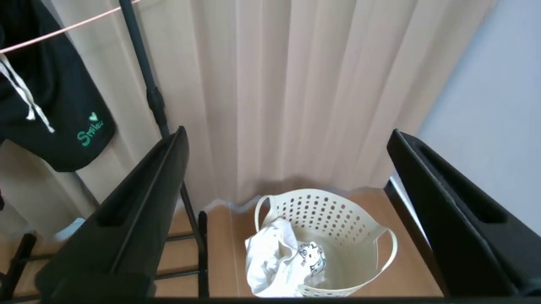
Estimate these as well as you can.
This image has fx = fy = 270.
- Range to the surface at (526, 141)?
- ~78.0 centimetres
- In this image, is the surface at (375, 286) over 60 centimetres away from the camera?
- Yes
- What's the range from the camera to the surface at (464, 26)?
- ~83.6 centimetres
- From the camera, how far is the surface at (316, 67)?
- ~87.4 centimetres
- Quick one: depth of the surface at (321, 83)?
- ~91.8 centimetres
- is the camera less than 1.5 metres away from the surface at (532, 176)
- Yes
